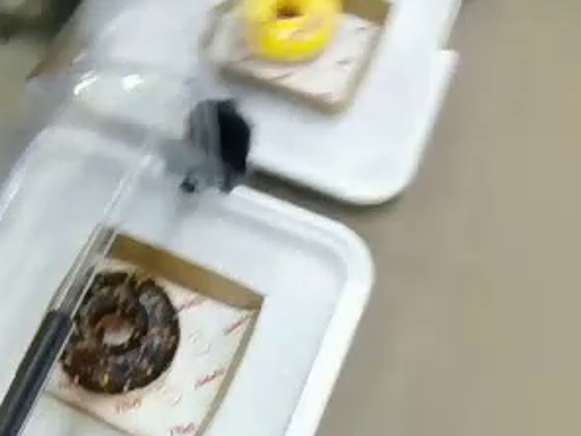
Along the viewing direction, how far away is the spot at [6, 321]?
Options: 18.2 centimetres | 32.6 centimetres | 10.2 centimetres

32.6 centimetres

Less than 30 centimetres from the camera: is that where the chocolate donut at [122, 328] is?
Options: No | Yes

No

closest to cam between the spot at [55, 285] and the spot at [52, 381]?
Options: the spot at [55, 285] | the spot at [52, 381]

the spot at [55, 285]

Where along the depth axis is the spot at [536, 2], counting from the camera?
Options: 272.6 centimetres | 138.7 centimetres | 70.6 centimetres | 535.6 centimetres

70.6 centimetres

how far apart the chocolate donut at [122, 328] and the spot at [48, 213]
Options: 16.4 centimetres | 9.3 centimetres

16.4 centimetres

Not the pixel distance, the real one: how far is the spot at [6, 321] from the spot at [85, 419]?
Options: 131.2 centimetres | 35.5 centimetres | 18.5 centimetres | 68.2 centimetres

18.5 centimetres

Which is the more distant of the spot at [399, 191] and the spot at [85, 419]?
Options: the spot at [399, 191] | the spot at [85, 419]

the spot at [399, 191]

